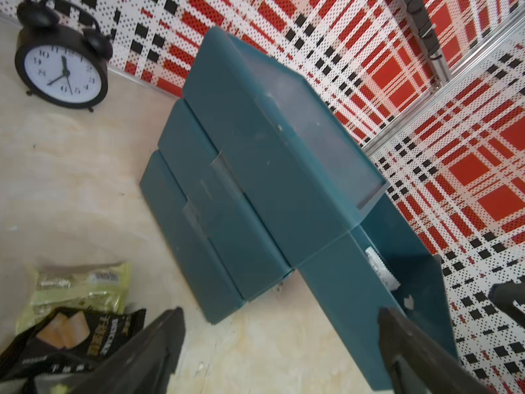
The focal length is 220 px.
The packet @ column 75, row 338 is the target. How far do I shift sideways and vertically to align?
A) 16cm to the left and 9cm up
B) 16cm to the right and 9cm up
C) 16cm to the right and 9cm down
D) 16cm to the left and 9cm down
D)

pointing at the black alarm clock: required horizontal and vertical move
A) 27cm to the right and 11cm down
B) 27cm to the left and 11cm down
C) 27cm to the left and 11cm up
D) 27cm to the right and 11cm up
C)

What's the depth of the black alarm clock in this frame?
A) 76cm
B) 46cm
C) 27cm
C)

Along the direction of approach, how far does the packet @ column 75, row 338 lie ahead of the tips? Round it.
5cm

